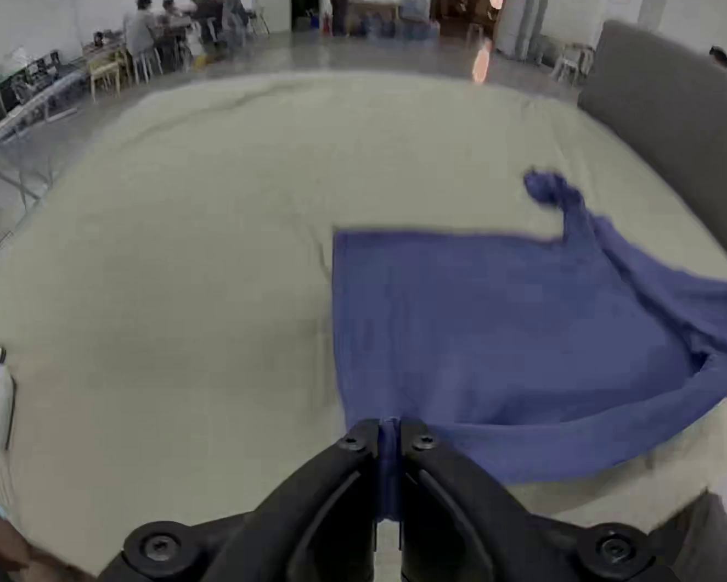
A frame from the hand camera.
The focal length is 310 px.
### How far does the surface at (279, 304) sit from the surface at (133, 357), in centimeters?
Roughly 20.1 cm.

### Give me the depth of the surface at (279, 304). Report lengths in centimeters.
Roughly 36.8 cm.

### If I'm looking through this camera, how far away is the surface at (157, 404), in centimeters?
Roughly 28.3 cm.

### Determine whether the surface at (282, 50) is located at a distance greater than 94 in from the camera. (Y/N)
Y.

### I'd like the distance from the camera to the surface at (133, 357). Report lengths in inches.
Roughly 12.3 in.

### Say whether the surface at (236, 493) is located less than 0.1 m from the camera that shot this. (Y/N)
N.

